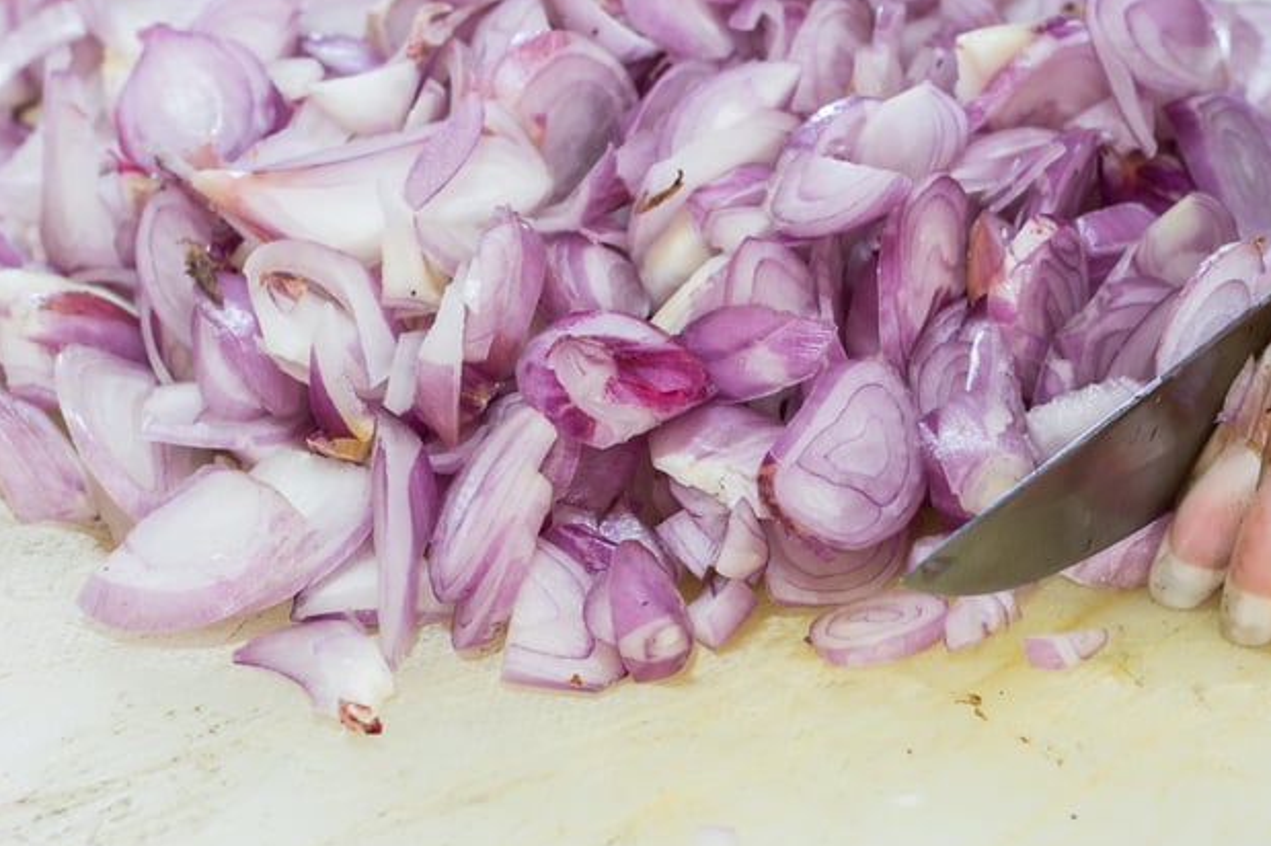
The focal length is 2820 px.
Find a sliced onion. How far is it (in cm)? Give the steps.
Pixel: (204, 557)
Edge pixels: (81, 606), (304, 518)
Apparent size = √((304 - 81)² + (606 - 518)²) = 240 px
Actual size ≈ 2.7 cm
Depth = focal length · actual size / apparent size = 2820 · 2.7 / 240 = 31.7 cm
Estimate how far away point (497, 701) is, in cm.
31.4
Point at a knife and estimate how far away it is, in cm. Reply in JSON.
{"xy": [1103, 473], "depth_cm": 31.0}
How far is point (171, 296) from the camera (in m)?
0.342
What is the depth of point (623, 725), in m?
0.311
